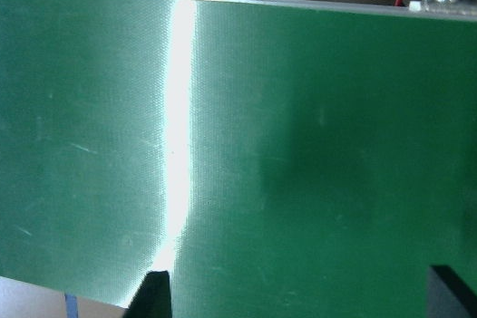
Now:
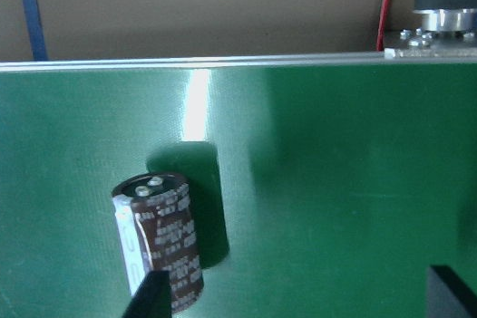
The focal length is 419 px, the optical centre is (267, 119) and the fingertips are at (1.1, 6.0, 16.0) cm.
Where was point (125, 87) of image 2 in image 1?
[128, 15]
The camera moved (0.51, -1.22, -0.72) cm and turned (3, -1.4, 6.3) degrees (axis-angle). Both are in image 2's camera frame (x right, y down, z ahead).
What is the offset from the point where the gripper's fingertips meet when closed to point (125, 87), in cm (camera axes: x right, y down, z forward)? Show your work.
Same point in image 1: (128, 15)
Lens distortion: small
Corrected for the turn = (128, 15) rotated by (-3, 1.4, -6.3) degrees = (131, 54)
Parallax in y = 54 - 87 = -33 px
Pixels from centre = 54 - 119 = -65 px
Depth = (focal length * move down - pixels from centre * move ahead) / parallax = (419 * (-1.22) - (-65) * (-0.72)) / (-33) = (-511.18 - 46.8) / (-33) = -557.98 / (-33) = 16.9 cm
Right of the camera = (x - centre x) * depth / focal length = (125 - 267) * 16.9 / 419 = -5.7 cm
Down from the camera = (y - centre y) * depth / focal length = (87 - 119) * 16.9 / 419 = -1.3 cm
Offset = (right, down, depth) - fingertips = (-5.7, -1.3, 16.9) - (1.1, 6.0, 16.0) = (-6.8, -7.3, 0.9) cm
Between the fingers? no
